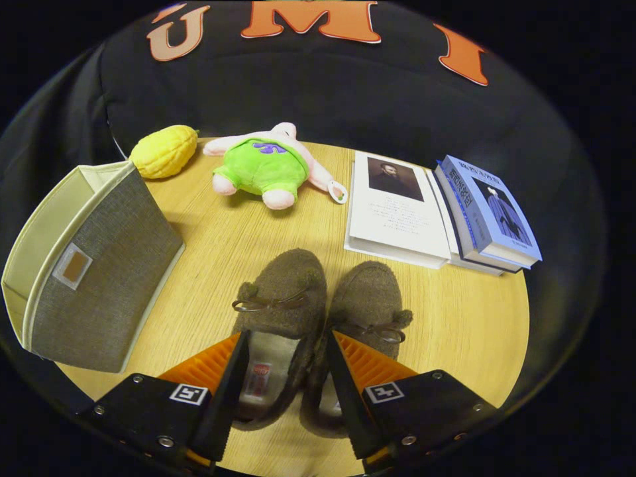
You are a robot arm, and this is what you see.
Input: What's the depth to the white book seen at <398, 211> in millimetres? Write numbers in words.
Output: three hundred thirty-five millimetres
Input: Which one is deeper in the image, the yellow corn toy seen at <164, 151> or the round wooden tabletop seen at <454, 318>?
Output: the yellow corn toy
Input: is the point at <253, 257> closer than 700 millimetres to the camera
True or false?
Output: true
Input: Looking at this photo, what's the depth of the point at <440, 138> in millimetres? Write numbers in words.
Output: four hundred seventy-two millimetres
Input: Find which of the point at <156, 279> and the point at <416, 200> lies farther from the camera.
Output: the point at <416, 200>
